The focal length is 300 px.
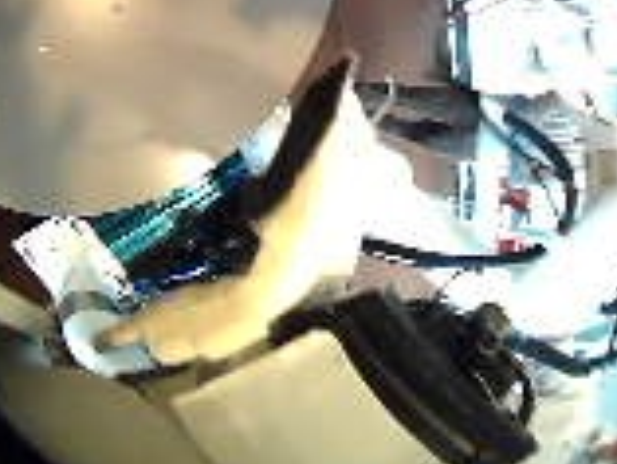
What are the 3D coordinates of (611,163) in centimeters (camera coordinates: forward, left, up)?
(23.5, -32.3, 2.3)

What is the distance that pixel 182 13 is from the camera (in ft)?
1.115

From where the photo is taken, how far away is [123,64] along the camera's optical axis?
0.333 meters

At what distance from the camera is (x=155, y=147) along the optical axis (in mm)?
421

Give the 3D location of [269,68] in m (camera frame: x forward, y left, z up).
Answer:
(0.478, 0.080, 0.268)

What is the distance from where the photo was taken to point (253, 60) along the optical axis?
0.452 m

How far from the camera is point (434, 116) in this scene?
126.0 centimetres

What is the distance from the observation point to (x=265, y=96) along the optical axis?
49.9 centimetres

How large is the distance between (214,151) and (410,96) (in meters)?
1.154

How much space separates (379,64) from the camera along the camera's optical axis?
1.846 meters

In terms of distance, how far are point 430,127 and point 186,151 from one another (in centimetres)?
120.2

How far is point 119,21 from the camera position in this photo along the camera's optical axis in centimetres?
29.8

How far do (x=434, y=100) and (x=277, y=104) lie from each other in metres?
0.987

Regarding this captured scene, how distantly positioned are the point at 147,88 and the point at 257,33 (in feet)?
0.664

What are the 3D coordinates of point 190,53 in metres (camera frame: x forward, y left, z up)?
(0.380, 0.185, 0.228)

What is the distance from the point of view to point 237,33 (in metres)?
0.407
